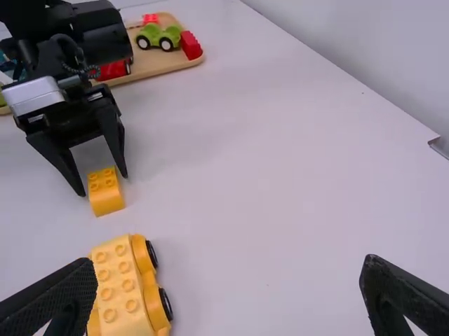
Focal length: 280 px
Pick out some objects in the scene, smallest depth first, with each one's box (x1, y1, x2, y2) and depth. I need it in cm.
1. red toy block: [180, 31, 203, 60], 49.0 cm
2. wooden tray: [0, 12, 205, 115], 51.2 cm
3. green toy car: [135, 23, 182, 52], 53.1 cm
4. red toy block: [142, 13, 159, 26], 61.0 cm

